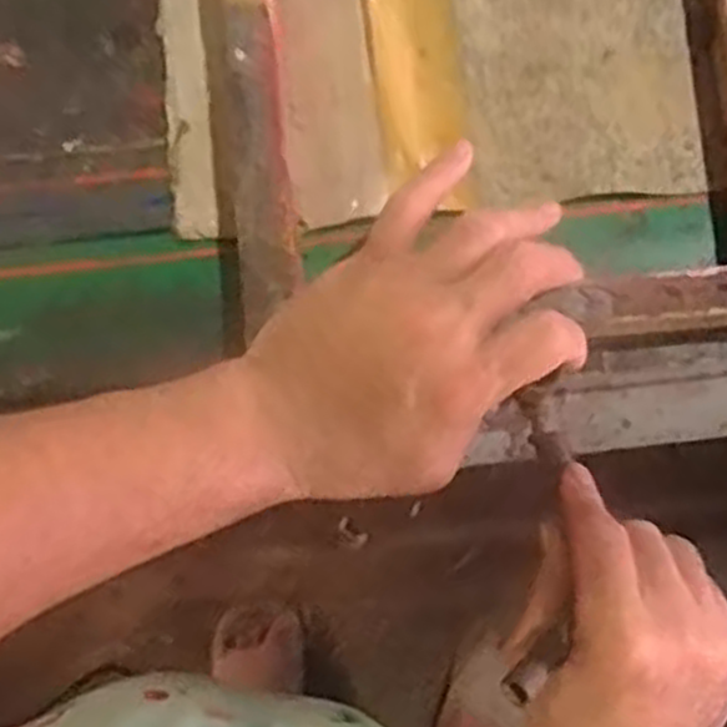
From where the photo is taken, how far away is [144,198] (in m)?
0.526

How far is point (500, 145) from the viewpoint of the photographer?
518 millimetres

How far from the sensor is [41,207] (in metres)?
0.536

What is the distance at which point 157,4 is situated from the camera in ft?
1.799

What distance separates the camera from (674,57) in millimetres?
513

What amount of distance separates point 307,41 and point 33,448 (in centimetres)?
27.9

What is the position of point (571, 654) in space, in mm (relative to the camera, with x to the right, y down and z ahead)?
(86, 121, 391)

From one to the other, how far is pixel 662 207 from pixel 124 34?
297 millimetres

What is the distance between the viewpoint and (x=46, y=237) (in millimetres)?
532

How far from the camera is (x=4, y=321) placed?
0.521 m

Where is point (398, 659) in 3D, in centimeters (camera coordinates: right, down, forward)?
(5.4, 44.0, 142.7)

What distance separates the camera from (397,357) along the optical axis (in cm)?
40.8

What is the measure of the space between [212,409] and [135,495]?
0.048 meters

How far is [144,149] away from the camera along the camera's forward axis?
529mm

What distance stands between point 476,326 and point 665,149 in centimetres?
17.4

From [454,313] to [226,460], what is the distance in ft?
0.359

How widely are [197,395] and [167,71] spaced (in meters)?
0.212

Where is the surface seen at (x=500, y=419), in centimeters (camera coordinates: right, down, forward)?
(6.6, 2.7, 45.7)
